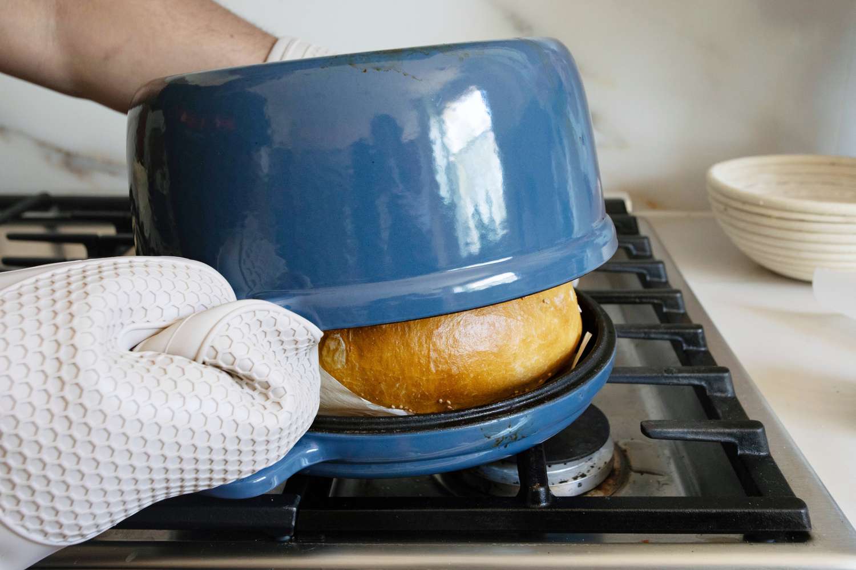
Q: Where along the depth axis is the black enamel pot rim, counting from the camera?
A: Approx. 60.9 cm
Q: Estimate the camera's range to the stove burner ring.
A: Approx. 69.1 cm
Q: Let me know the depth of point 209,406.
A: Approx. 52.4 cm
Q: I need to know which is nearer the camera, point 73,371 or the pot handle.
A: Point 73,371
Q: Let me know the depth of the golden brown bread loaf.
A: Approx. 61.9 cm
